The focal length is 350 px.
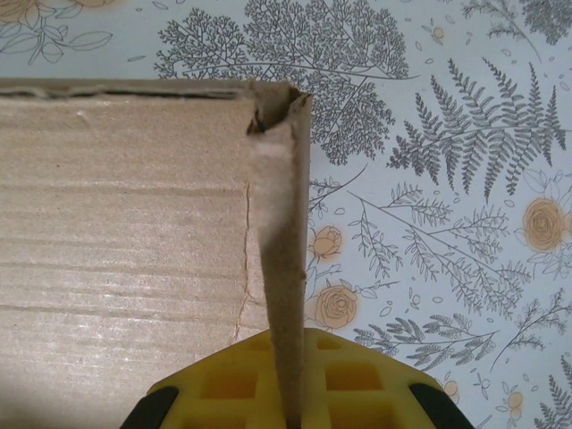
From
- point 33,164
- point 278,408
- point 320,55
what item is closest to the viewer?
point 278,408

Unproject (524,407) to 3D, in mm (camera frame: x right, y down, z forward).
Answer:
(171, 140, 251)

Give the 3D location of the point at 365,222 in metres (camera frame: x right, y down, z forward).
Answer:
(0.047, 0.005, 0.217)

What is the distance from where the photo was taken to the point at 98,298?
0.158 meters

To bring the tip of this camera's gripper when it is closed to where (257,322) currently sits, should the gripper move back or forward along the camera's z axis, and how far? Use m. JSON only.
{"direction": "forward", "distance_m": 0.071}

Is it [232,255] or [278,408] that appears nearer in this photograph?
[278,408]

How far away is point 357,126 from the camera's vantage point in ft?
0.711

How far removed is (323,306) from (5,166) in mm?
171

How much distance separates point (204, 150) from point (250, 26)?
0.099 metres

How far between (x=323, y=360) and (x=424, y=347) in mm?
185

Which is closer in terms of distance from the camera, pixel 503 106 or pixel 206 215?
pixel 206 215

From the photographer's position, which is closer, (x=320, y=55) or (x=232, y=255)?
(x=232, y=255)

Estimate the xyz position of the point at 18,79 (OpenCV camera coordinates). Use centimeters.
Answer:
(-13.0, -6.4, 16.6)

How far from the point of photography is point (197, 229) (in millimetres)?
153

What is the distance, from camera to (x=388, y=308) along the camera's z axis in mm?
221

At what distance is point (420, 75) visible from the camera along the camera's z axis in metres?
0.230

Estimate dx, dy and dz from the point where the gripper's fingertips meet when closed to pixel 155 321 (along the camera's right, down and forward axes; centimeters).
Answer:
(-6.3, 1.4, 6.8)

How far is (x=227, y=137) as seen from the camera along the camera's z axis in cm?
14.3

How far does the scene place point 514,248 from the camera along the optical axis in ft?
0.822

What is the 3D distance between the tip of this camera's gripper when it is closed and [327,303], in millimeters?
120

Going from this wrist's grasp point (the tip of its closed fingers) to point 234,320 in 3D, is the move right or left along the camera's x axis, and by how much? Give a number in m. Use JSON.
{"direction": "left", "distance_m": 0.027}

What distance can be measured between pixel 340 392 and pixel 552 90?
12.05 inches

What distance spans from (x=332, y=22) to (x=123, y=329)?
207mm

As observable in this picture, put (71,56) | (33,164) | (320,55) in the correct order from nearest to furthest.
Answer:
(33,164), (71,56), (320,55)

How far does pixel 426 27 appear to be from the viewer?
232mm

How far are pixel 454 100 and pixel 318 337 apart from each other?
8.51 inches

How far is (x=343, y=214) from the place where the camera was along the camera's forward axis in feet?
0.699
